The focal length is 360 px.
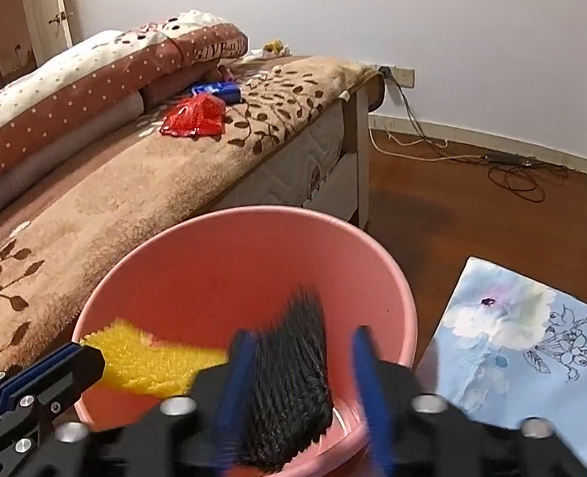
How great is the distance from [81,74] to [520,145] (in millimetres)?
1604

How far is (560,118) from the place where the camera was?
1.178 metres

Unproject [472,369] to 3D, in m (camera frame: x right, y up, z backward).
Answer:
(0.107, -0.079, -0.188)

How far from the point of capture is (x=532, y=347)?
19.5cm

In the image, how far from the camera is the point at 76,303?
284 mm

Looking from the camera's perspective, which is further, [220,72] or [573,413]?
[220,72]

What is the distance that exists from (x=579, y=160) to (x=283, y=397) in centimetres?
172.8

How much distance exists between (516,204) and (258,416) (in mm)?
1310

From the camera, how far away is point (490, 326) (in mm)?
210

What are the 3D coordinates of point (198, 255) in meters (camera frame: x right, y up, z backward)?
(-0.081, -0.014, -0.300)

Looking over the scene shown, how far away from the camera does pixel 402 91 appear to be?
1423 mm

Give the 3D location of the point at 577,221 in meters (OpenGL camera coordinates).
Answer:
(1.021, 0.069, -1.010)

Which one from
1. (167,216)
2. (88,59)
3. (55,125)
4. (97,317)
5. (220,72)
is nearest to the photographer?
(97,317)

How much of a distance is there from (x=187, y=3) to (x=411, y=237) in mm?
1755

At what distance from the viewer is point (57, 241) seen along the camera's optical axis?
0.332 meters

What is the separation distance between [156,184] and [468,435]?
406 mm

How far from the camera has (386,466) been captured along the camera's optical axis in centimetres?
6.4

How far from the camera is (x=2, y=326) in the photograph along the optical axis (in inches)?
9.74

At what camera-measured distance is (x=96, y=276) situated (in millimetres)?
306

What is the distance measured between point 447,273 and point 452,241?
0.460 feet

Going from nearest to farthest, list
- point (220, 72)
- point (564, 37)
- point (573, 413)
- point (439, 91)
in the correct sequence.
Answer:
point (573, 413)
point (220, 72)
point (564, 37)
point (439, 91)

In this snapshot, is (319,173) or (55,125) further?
(319,173)

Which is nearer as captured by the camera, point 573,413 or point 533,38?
point 573,413
